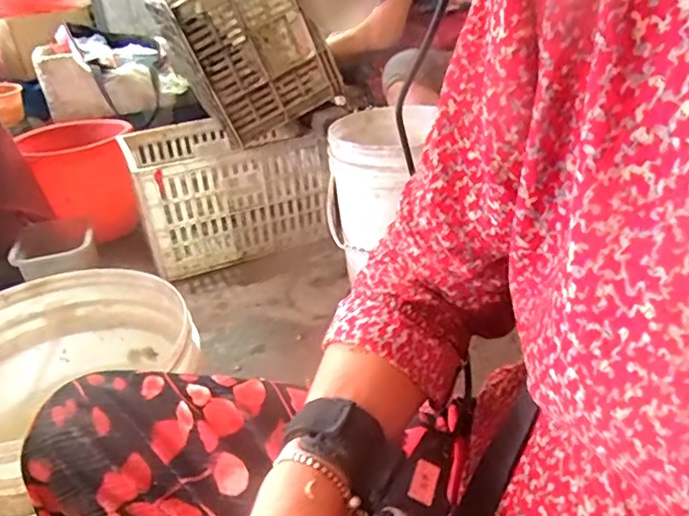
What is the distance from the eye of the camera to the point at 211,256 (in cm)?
156.7

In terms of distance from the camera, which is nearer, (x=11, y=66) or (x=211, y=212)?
(x=211, y=212)

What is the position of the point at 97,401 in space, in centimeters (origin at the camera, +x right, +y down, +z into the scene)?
(-18.2, 10.6, 42.3)

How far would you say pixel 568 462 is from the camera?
0.933 ft

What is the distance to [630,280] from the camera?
207 mm

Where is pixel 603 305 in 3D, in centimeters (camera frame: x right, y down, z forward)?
(9.7, 1.8, 21.5)

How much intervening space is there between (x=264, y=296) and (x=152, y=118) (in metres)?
0.961

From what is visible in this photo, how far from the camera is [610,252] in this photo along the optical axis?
0.210m

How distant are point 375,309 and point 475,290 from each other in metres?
0.060

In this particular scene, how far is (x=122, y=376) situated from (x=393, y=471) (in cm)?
25.1

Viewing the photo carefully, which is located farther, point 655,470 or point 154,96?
point 154,96

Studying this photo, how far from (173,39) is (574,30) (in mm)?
1302

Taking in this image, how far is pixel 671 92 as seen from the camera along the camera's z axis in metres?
0.192

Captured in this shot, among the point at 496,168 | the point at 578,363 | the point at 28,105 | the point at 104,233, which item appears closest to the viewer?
the point at 578,363

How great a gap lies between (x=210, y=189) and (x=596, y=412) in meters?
1.318

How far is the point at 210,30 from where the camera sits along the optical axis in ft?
3.953

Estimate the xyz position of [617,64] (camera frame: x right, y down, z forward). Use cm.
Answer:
(9.3, -6.6, 19.7)

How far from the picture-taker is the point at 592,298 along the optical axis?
217mm

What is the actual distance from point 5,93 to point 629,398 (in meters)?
2.094

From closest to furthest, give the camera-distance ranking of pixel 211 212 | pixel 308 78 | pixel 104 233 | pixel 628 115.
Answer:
1. pixel 628 115
2. pixel 308 78
3. pixel 211 212
4. pixel 104 233

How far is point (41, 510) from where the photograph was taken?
421mm

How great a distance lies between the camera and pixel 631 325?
20.9 cm

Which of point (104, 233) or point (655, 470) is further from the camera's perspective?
point (104, 233)
